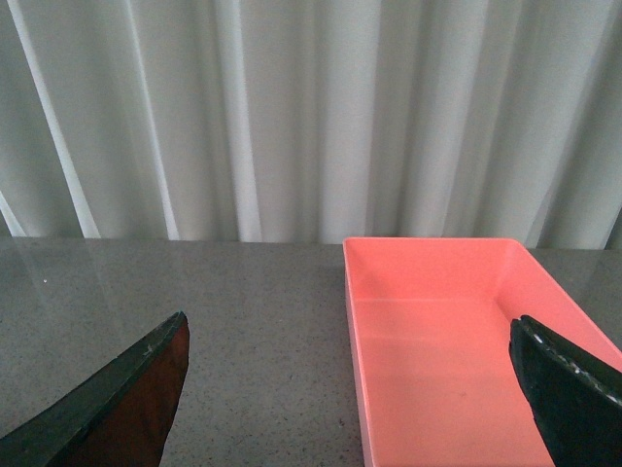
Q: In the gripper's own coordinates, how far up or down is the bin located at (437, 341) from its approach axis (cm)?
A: down: 29.0cm
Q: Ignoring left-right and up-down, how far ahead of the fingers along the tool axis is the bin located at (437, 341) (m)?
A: 0.285m
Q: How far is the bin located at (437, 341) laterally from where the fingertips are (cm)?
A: right: 15.2cm
